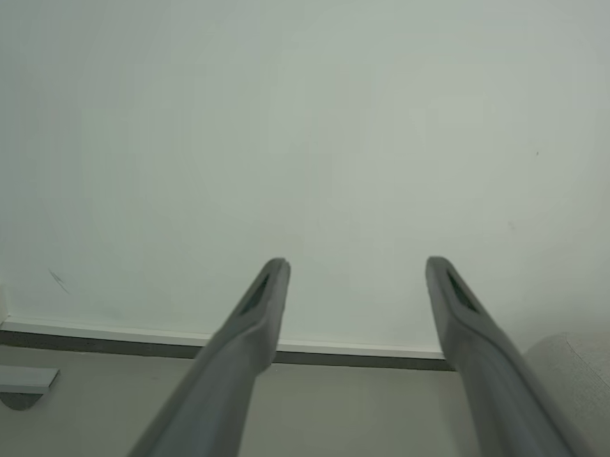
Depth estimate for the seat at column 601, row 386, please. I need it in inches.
17.4
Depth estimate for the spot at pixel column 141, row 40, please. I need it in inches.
21.3
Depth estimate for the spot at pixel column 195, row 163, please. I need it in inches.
24.4
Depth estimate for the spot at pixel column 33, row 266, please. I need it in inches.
26.9
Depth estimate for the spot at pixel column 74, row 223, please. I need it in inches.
25.7
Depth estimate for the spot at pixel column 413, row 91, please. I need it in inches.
22.9
